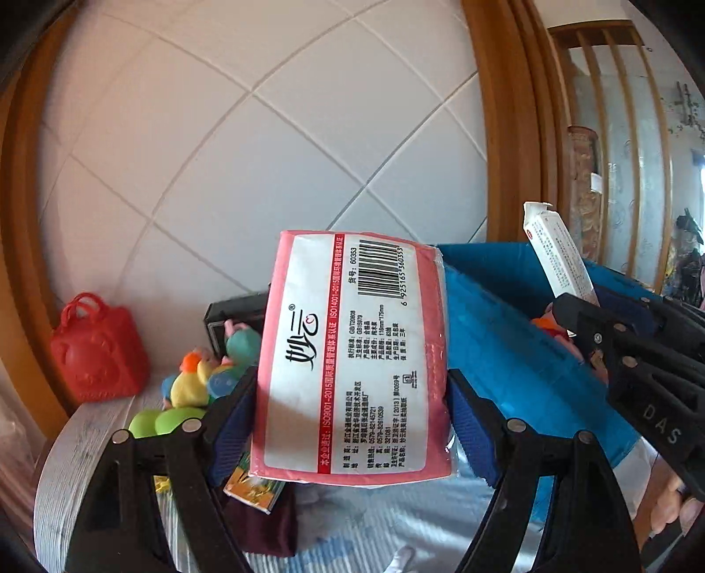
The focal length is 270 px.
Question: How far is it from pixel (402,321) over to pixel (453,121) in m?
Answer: 0.904 meters

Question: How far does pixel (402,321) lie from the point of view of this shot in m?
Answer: 0.112 meters

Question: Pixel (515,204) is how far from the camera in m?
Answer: 0.773 meters

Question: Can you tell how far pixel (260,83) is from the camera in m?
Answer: 0.518 meters

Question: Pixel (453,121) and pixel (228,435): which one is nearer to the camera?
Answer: pixel (228,435)

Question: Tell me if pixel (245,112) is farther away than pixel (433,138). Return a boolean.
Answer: false

